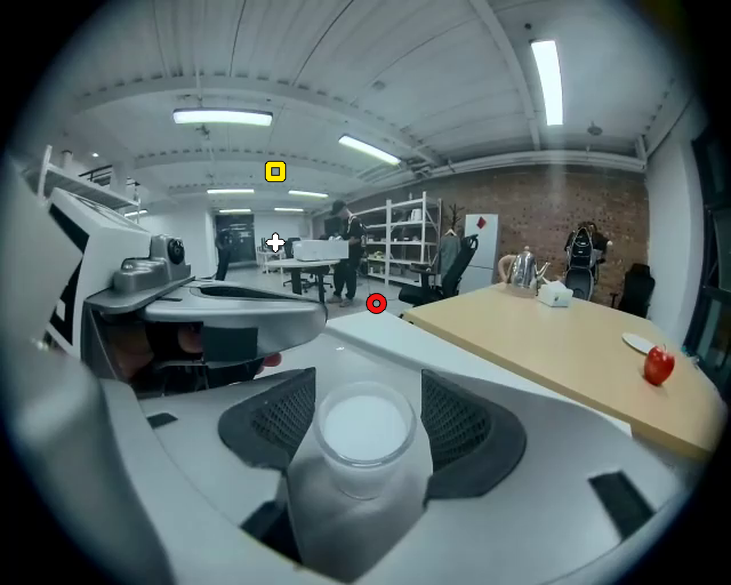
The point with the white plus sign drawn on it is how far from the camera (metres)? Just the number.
5.28

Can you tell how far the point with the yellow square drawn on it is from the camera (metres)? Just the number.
3.50

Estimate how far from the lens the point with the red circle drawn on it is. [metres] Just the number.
2.83

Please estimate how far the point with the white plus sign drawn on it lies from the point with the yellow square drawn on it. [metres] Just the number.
2.37

